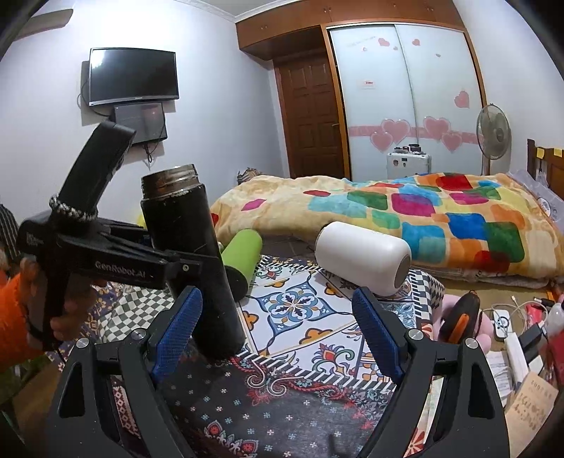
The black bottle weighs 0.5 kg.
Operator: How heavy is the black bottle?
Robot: The black bottle weighs 0.5 kg.
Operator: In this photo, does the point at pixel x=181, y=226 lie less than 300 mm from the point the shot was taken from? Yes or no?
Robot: Yes.
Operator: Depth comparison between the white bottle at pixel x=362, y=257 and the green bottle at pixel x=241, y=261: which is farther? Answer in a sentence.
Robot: Between the white bottle at pixel x=362, y=257 and the green bottle at pixel x=241, y=261, the one lying at greater depth is the green bottle.
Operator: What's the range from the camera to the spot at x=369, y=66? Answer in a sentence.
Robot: From where the picture was taken, the spot at x=369, y=66 is about 1470 mm away.
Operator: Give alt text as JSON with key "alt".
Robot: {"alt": "A gripper and a hand-held device near bottles on a patterned cloth, with a colourful bed behind"}
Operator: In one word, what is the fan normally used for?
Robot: Cooling
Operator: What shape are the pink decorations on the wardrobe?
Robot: Heart-shaped
